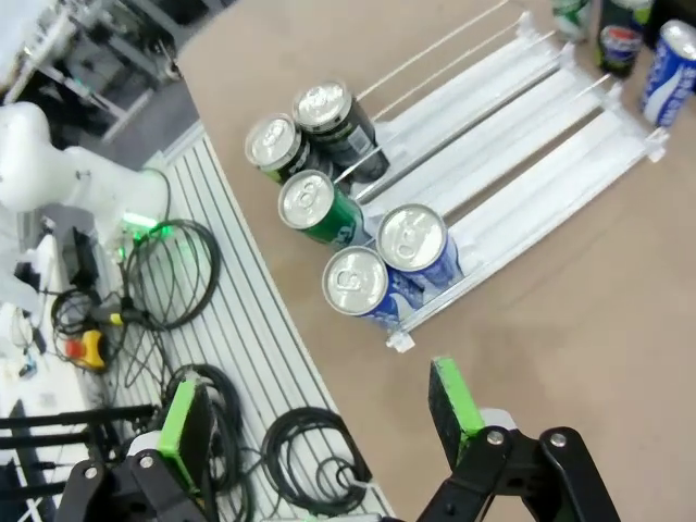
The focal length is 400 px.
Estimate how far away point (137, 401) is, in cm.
71.6
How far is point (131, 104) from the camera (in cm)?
225.6
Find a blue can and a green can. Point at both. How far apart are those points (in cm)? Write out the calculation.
Blue can: at (361, 287), depth ≈ 28.7 cm
Green can: at (315, 209), depth ≈ 31.4 cm
Offset in the image plane ≈ 7.1 cm
Depth offset = 31.4 − 28.7 = 2.7 cm
Straight-line distance = √(offset in the image plane² + depth offset²) = √(7.1² + 2.7²) = 7.6 cm
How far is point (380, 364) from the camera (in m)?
0.413
